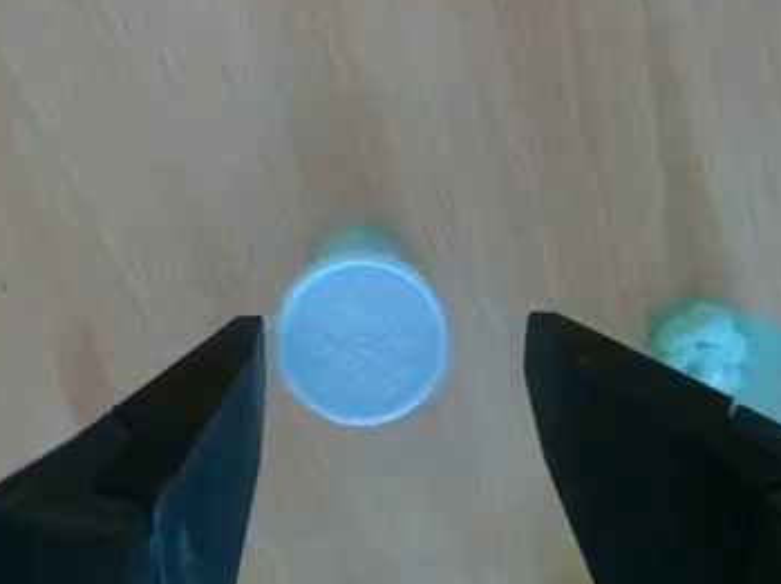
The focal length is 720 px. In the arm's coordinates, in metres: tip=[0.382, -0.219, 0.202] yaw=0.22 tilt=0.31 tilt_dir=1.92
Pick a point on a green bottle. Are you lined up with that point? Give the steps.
Green bottle: at (363, 336)
Where the gripper would land: (391, 350)
Error right in the image ≈ -0.005 m
Error up in the image ≈ 0.002 m
Image right, in the arm's axes = (cos(yaw), sin(yaw)) = (cos(0.22), sin(0.22)) = (0.976, 0.218)
Image up, in the arm's axes = (-sin(yaw), cos(yaw)) = (-0.218, 0.976)
Move = error right × image right + error up × image up = -0.005 × (0.976, 0.218) + 0.002 × (-0.218, 0.976) = (-0.005, 0.001) m
New position = tip + move = (0.382, -0.219) + (-0.005, 0.001) = (0.377, -0.218) m
Length of the move = √((-0.005)² + 0.001²) = 0.005 m
Lined up (within 0.02 m)? 0.005 < 0.02, so yes
